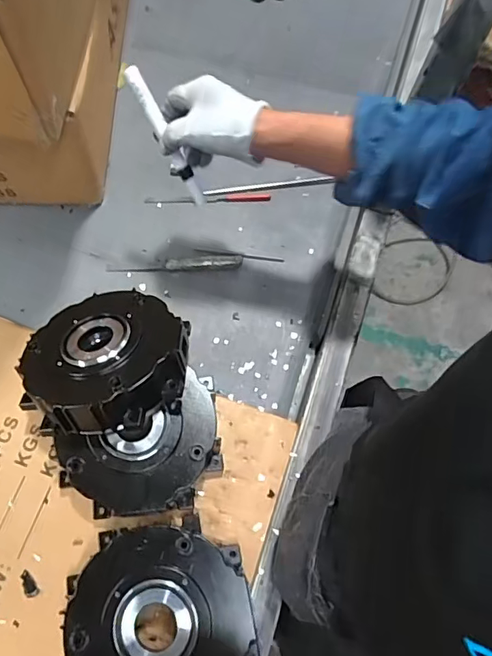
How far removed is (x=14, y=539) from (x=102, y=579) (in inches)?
4.90

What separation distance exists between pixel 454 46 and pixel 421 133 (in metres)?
0.15

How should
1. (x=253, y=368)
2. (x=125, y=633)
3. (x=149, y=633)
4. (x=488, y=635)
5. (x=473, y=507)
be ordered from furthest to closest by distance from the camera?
(x=253, y=368) → (x=149, y=633) → (x=125, y=633) → (x=473, y=507) → (x=488, y=635)

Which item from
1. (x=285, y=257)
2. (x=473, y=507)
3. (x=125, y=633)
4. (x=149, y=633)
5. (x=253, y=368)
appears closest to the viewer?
(x=473, y=507)

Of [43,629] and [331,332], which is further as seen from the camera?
[331,332]

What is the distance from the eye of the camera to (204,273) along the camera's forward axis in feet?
2.04

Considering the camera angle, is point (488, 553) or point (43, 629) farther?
point (43, 629)

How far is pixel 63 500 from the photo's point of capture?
49.7 centimetres

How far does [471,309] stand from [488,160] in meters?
1.25

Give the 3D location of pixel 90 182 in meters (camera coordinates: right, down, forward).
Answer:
(-0.209, -0.191, 0.617)

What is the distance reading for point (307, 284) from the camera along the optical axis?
2.053 feet

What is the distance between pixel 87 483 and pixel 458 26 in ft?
1.88

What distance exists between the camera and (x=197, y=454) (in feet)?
1.58

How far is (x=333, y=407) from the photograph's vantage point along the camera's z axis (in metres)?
0.56

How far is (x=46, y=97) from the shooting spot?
446mm

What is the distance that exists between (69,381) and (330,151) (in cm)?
33.4

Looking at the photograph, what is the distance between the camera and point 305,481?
0.46m

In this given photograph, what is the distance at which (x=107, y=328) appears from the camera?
0.50 m

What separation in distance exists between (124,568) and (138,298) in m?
0.28

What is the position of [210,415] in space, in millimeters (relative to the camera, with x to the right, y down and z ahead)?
(-41, 94, 501)

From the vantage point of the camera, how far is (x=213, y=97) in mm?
446

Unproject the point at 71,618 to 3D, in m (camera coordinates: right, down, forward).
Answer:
(-0.165, 0.272, 0.417)
